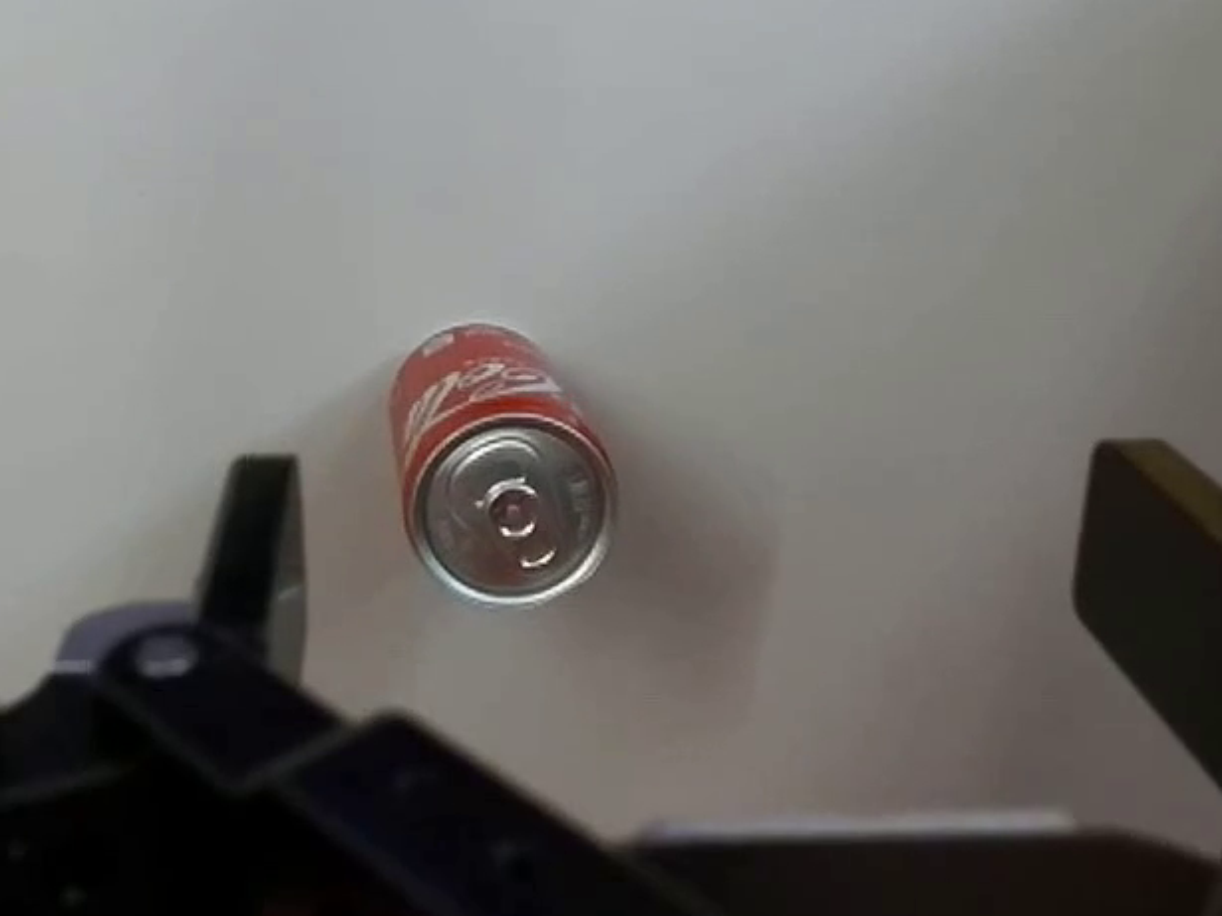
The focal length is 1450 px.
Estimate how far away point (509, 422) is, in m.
0.374
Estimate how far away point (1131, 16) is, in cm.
46.3
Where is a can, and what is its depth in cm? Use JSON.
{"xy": [507, 479], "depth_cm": 37.7}
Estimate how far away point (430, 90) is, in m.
0.452
